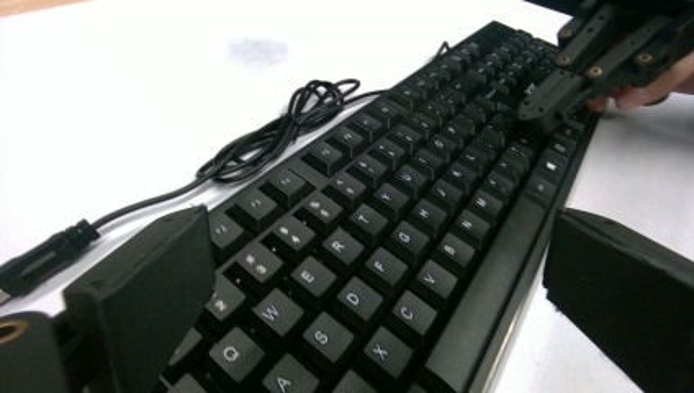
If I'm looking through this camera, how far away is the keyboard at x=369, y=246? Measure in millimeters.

156 millimeters

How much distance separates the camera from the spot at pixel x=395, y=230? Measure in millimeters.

160 millimeters

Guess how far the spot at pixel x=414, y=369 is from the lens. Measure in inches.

5.0 inches

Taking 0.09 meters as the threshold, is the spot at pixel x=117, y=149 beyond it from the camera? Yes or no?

Yes

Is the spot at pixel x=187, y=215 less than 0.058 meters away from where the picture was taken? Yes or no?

No

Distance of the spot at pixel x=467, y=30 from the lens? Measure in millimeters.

372 millimeters

